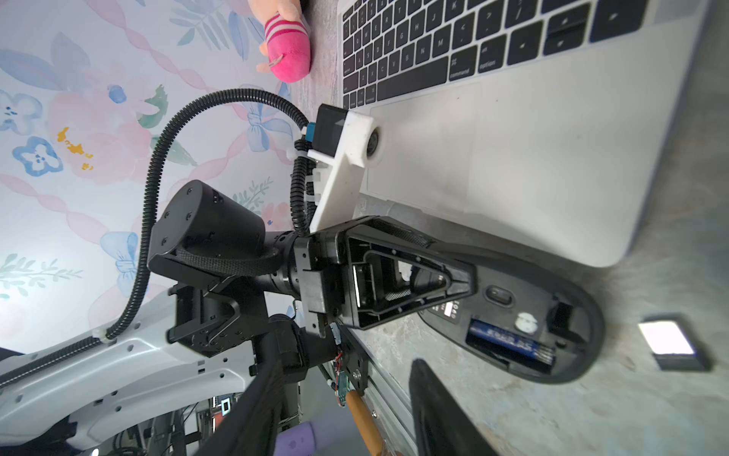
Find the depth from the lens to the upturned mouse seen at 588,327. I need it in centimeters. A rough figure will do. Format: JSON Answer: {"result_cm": 12}
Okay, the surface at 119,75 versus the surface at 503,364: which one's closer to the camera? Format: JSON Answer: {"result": "surface at 503,364"}
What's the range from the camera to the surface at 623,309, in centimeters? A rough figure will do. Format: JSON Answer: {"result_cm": 12}
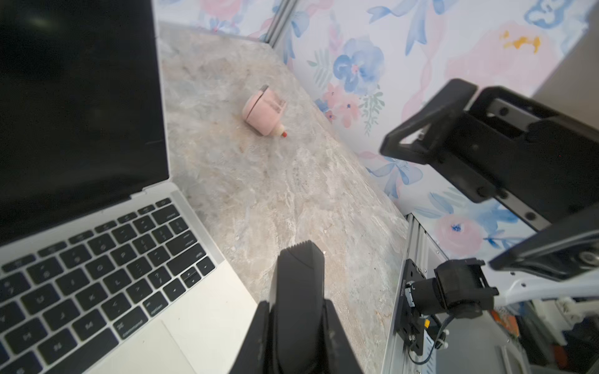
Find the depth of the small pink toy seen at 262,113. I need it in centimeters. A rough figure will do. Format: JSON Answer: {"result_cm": 40}
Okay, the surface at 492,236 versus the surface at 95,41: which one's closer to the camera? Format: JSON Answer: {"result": "surface at 95,41"}
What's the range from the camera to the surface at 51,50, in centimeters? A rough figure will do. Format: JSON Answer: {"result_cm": 14}
